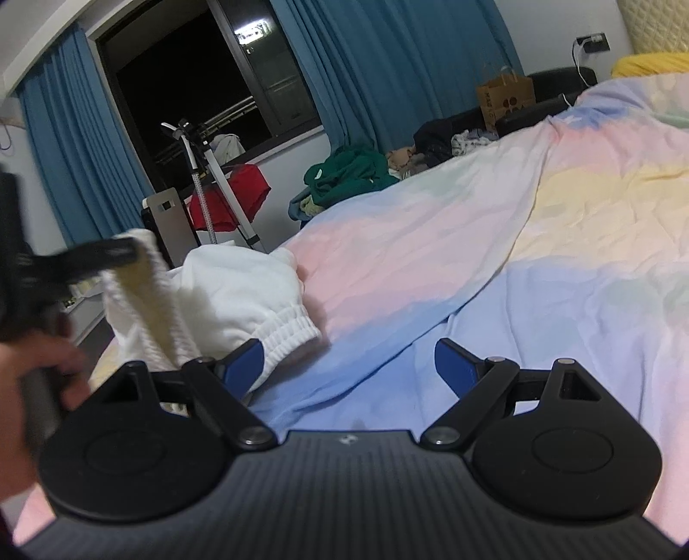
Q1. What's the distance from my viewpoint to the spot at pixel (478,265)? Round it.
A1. 37cm

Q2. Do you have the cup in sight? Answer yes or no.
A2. No

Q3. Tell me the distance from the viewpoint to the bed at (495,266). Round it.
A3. 35cm

